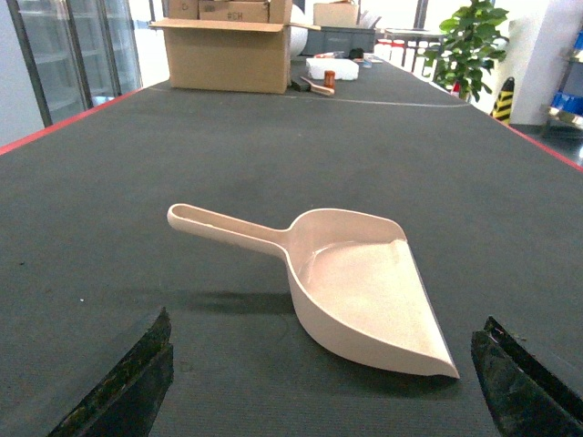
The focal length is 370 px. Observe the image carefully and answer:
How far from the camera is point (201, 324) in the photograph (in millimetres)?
368

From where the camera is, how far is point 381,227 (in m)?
0.502

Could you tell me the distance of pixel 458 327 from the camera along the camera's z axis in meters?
0.378

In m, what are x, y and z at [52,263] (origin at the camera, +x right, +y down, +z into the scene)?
(-0.302, 0.043, 0.443)

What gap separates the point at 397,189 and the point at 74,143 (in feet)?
2.404

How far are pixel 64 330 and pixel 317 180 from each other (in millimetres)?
486

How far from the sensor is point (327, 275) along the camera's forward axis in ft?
1.434

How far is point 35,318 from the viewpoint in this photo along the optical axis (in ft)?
1.199

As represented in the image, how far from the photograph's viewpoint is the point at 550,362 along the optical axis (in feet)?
0.257

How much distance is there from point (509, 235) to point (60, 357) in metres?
0.591

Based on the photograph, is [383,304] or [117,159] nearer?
[383,304]

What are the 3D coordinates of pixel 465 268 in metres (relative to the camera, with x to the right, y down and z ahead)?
(0.214, 0.052, 0.473)

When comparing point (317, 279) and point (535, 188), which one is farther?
point (535, 188)

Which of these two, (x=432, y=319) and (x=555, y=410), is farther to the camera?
(x=432, y=319)

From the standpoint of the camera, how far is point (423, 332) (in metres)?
0.360

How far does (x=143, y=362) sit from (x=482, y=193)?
0.733 m

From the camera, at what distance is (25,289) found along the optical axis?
1.313 ft
